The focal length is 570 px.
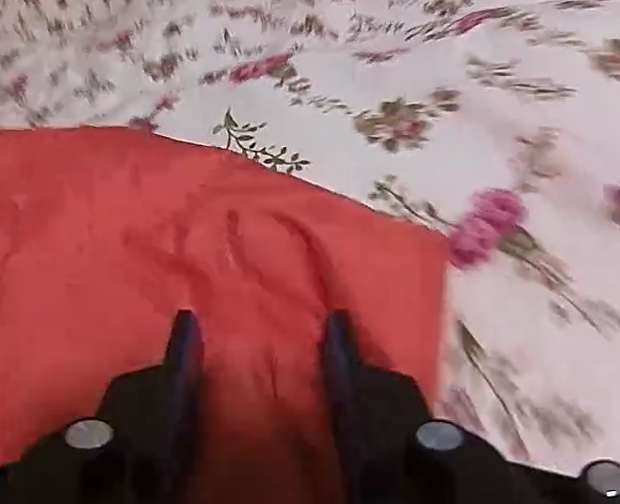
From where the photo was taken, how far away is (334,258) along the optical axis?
13.1 centimetres

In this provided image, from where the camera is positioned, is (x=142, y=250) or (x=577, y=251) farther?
(x=577, y=251)

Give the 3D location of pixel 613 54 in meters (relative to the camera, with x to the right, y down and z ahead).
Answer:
(0.123, -0.075, 0.195)

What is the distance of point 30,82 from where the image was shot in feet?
1.283

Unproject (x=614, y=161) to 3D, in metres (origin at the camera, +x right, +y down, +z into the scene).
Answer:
(0.099, -0.027, 0.165)

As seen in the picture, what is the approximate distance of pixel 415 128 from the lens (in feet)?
0.624

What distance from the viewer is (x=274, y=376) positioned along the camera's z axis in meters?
0.110

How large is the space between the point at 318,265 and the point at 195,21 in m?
0.318

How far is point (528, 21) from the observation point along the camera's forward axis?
216mm

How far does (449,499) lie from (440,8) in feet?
1.159

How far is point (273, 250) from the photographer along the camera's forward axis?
13.0cm

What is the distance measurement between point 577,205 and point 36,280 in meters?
0.151

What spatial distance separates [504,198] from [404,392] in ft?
0.300

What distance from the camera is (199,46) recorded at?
356 mm

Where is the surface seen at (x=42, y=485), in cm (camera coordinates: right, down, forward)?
(-3.4, 3.2, 6.5)

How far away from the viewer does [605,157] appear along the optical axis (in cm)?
16.6

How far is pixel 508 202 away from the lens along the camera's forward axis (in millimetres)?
165

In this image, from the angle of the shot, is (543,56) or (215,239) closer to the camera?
(215,239)

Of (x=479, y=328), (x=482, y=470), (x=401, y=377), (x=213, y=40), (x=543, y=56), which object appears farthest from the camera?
(x=213, y=40)

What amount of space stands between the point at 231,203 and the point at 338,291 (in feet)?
0.118

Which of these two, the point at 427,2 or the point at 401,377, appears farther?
the point at 427,2

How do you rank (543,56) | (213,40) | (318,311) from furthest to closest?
(213,40), (543,56), (318,311)

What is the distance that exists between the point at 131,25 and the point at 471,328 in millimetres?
367
